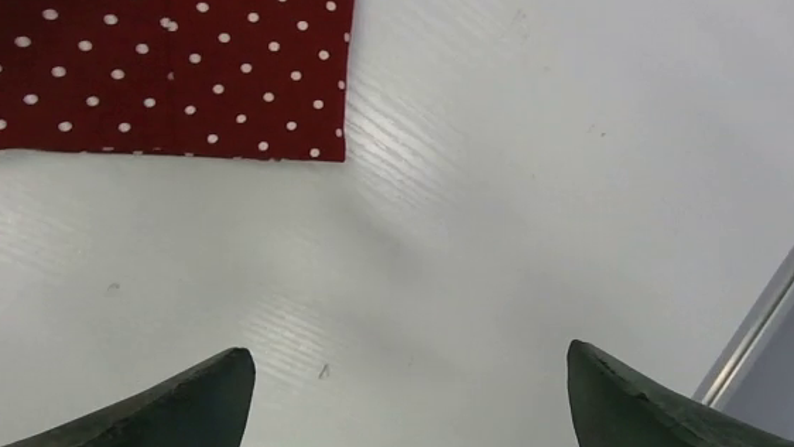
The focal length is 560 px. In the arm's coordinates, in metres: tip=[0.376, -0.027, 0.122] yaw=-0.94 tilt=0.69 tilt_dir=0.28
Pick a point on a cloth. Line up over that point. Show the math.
Cloth: pixel (188, 48)
Where the gripper would land: (356, 282)
Gap right in the picture ~ -0.057 m
Gap up in the picture ~ 0.090 m
Picture right, in the arm's axes = (cos(yaw), sin(yaw)) = (cos(-0.94), sin(-0.94)) = (0.590, -0.808)
Picture up, in the arm's axes = (-sin(yaw), cos(yaw)) = (0.808, 0.590)
Move = gap right * picture right + gap up * picture up = -0.057 * (0.590, -0.808) + 0.090 * (0.808, 0.590) = (0.039, 0.099) m
Goal = tip + move = (0.376, -0.027) + (0.039, 0.099) = (0.415, 0.072) m
Length of the move = sqrt(0.039**2 + 0.099**2) = 0.106 m
Lined up before moving (within 0.02 m)? 0.106 >= 0.02, so no
